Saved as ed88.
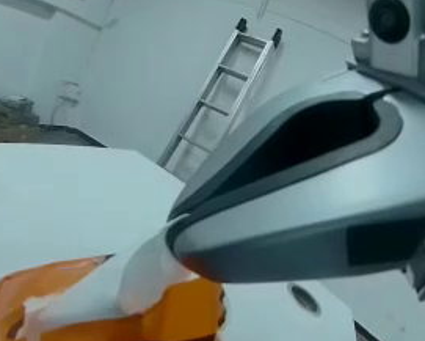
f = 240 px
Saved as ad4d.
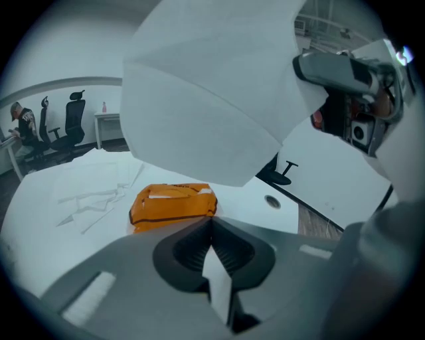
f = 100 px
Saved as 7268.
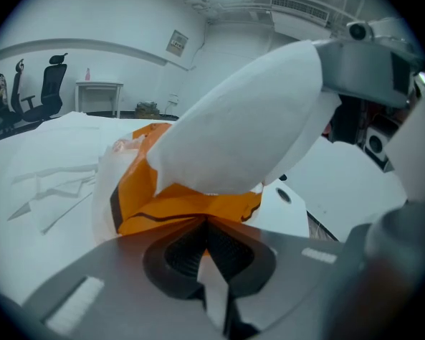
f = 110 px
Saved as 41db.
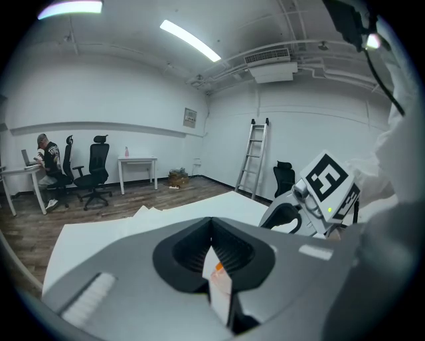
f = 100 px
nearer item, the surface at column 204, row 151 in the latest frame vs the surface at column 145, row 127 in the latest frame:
the surface at column 145, row 127 in the latest frame
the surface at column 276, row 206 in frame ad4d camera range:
26 centimetres
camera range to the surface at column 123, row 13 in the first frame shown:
237 centimetres
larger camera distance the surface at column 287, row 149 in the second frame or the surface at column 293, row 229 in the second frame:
the surface at column 287, row 149 in the second frame
